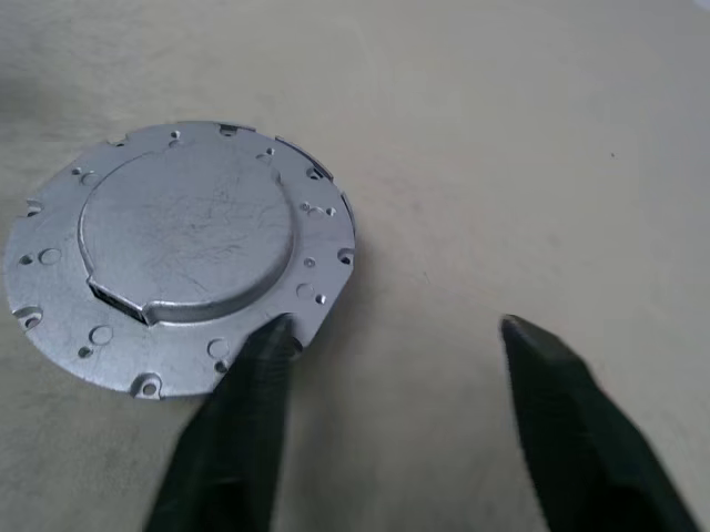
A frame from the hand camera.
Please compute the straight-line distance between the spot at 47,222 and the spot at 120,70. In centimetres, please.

~12.0 cm

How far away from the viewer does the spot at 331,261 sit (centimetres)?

~12.2 cm

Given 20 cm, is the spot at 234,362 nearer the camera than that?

yep

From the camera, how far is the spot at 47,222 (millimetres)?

~112 mm

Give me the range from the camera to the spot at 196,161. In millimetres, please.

~126 mm

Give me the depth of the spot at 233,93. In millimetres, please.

~206 mm

